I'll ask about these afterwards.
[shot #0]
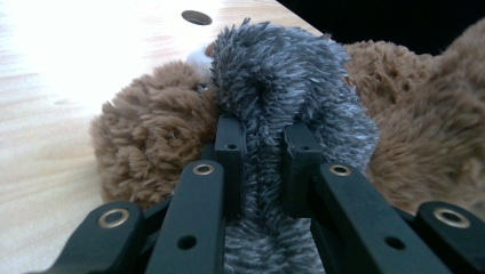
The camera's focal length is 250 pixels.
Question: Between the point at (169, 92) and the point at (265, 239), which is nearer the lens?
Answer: the point at (265, 239)

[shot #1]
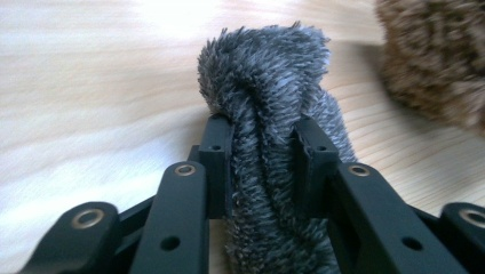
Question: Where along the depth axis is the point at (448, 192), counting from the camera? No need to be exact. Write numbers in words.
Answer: eighteen centimetres

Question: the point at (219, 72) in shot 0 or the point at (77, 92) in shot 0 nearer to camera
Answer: the point at (219, 72) in shot 0

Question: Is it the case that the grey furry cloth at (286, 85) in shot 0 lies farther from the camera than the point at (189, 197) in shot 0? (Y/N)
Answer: Y

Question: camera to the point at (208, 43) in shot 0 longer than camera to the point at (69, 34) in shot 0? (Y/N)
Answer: Y

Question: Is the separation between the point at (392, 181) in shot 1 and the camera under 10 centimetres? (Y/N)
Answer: N

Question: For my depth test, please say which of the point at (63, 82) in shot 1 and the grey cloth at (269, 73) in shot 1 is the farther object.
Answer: the point at (63, 82) in shot 1

